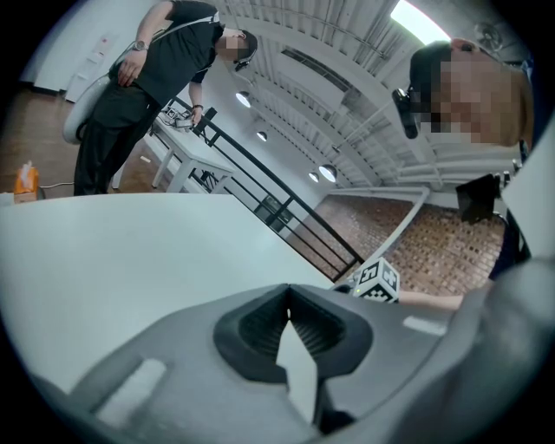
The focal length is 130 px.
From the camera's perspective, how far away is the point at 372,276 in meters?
0.198

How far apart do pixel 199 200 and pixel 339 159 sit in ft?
14.415

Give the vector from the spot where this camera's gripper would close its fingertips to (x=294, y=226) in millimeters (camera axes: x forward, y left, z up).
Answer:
(4421, -466, -161)

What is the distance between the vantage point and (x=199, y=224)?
250 mm

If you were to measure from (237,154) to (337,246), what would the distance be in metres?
4.212

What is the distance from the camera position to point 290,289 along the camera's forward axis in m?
0.099

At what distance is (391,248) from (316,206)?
363.5 cm

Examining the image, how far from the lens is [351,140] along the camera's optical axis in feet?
8.622

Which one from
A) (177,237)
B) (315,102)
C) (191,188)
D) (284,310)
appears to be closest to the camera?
(284,310)

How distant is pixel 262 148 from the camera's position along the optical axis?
14.427ft

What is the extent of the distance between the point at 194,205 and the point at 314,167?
4911 millimetres

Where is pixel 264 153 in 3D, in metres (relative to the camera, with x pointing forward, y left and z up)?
(4.442, 0.580, 2.468)

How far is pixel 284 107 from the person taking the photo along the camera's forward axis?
305.4cm

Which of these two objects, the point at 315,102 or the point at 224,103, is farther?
the point at 224,103

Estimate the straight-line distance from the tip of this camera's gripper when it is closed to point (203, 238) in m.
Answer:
0.200

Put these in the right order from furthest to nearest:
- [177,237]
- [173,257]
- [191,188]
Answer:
1. [191,188]
2. [177,237]
3. [173,257]

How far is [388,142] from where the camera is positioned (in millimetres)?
1817

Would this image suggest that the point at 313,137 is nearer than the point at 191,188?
No

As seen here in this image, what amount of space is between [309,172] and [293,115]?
2.013 metres

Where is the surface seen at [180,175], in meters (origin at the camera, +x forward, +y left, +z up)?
(0.565, 0.521, 0.235)

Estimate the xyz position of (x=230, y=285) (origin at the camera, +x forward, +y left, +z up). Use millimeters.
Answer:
(196, 84, -108)

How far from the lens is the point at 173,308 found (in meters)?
0.106

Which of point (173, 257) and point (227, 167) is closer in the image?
point (173, 257)

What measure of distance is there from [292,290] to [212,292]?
5.32 inches

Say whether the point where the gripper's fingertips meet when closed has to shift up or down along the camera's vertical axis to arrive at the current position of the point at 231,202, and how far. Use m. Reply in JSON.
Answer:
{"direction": "up", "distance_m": 0.122}

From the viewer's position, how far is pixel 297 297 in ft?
0.305

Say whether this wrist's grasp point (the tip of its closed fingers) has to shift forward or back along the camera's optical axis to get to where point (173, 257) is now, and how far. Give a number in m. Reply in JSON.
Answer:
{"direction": "forward", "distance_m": 0.043}
